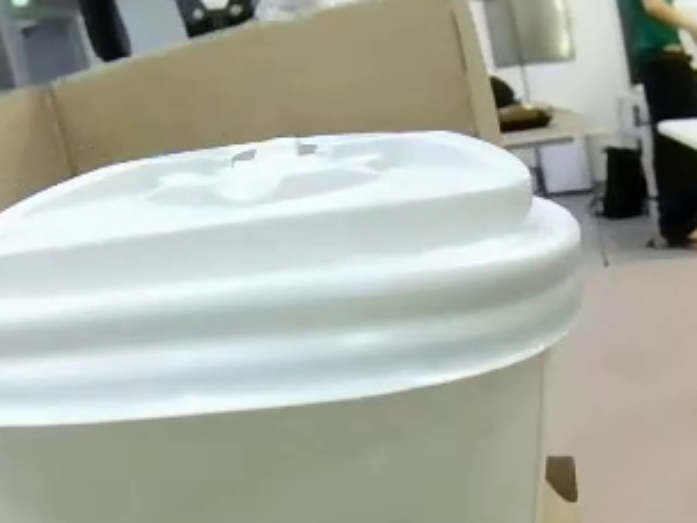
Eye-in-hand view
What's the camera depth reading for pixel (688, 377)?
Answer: Looking through the camera, pixel (688, 377) is about 1.6 feet away.
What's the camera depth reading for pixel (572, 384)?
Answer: Looking through the camera, pixel (572, 384) is about 1.7 feet away.
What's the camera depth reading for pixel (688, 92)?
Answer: Looking through the camera, pixel (688, 92) is about 13.2 feet away.
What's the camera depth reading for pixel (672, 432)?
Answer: Looking through the camera, pixel (672, 432) is about 1.4 feet away.
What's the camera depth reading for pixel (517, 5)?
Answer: Looking through the camera, pixel (517, 5) is about 20.4 feet away.
